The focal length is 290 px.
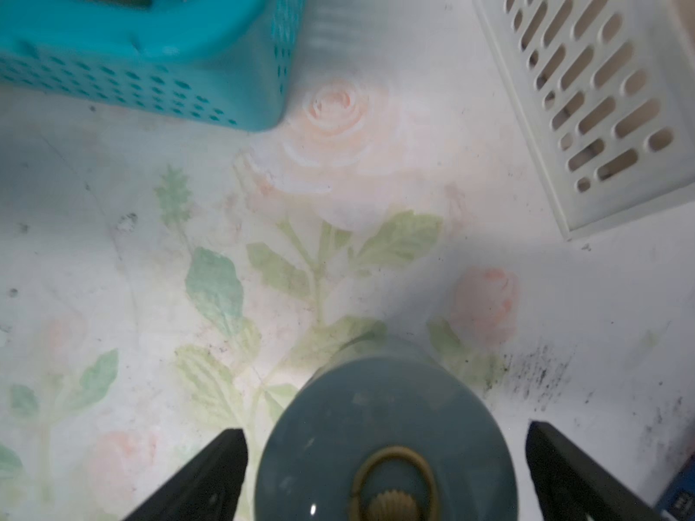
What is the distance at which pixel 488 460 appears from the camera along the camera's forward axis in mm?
78

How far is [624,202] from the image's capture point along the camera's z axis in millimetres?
133

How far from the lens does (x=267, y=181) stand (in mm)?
192

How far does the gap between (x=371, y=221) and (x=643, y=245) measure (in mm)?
175

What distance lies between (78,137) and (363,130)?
0.181 m

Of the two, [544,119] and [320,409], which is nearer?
[320,409]

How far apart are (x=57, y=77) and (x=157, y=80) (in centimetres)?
7.6

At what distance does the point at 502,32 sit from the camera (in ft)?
0.595

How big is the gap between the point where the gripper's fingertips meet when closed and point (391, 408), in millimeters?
18

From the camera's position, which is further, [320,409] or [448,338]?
[448,338]

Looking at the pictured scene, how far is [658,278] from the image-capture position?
0.166 m

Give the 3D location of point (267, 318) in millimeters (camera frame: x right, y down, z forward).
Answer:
(-47, 33, 181)

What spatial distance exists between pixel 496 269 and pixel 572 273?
4.8 centimetres

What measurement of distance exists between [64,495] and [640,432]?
33.5 cm

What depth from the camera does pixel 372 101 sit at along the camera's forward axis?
0.194 meters

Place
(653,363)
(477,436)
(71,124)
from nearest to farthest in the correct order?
1. (477,436)
2. (653,363)
3. (71,124)

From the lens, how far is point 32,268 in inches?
7.69

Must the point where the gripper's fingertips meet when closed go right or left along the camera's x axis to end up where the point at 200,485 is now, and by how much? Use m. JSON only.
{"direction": "left", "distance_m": 0.047}

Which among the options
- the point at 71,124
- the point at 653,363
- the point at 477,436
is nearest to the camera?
the point at 477,436

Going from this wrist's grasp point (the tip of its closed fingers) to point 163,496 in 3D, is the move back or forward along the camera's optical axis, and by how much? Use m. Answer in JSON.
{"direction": "back", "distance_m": 0.024}

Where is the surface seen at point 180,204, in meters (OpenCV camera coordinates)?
(-0.103, -0.032, 0.195)

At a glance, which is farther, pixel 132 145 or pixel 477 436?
pixel 132 145

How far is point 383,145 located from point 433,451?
0.163 meters

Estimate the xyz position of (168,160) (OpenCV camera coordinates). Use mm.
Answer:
(-112, -59, 199)

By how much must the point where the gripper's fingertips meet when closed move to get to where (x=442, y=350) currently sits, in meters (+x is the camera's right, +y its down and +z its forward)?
(0.048, -0.002, 0.077)

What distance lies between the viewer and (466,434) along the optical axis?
0.261 ft

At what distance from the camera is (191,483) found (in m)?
0.073
